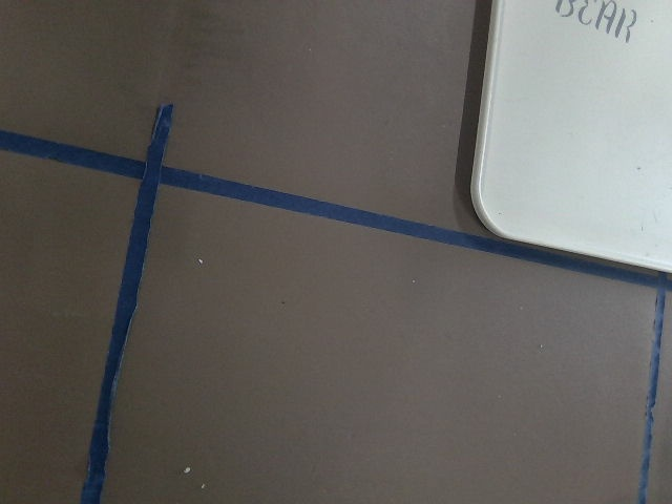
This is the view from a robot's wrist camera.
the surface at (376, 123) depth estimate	12 inches
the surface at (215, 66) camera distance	11 inches
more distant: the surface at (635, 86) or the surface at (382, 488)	the surface at (635, 86)
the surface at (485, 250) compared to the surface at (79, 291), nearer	the surface at (79, 291)
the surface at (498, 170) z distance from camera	13 inches
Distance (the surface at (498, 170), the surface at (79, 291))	11 inches
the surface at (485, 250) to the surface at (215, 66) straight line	8 inches
